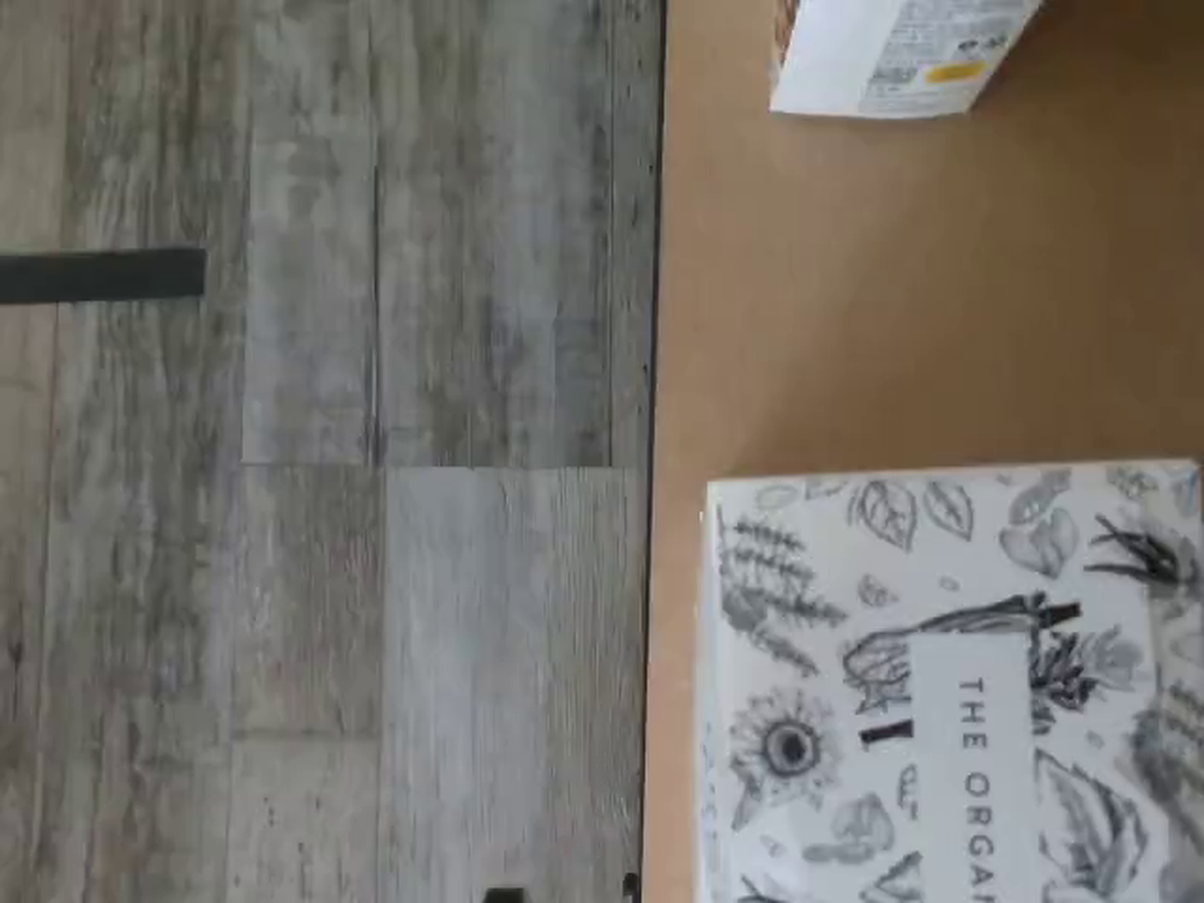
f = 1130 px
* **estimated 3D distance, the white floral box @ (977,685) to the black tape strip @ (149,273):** 36.6 cm.
